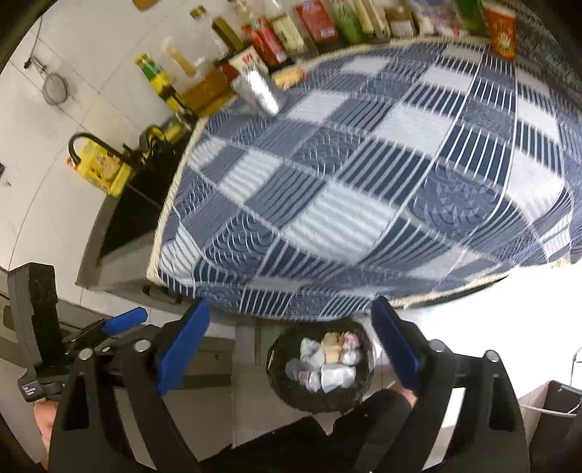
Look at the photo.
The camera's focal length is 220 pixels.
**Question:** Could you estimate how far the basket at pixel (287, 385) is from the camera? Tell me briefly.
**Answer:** From the viewpoint of this photo, the basket at pixel (287, 385) is 0.475 m away.

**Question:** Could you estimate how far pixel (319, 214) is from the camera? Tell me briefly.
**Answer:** From the viewpoint of this photo, pixel (319, 214) is 0.201 m away.

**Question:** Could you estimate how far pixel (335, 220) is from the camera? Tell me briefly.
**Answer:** From the viewpoint of this photo, pixel (335, 220) is 0.190 m away.

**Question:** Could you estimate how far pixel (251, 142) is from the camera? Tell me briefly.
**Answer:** From the viewpoint of this photo, pixel (251, 142) is 0.313 m away.

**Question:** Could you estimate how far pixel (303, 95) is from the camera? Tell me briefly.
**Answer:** From the viewpoint of this photo, pixel (303, 95) is 0.314 m away.

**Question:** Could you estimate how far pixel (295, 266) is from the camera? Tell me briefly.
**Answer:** From the viewpoint of this photo, pixel (295, 266) is 0.222 m away.

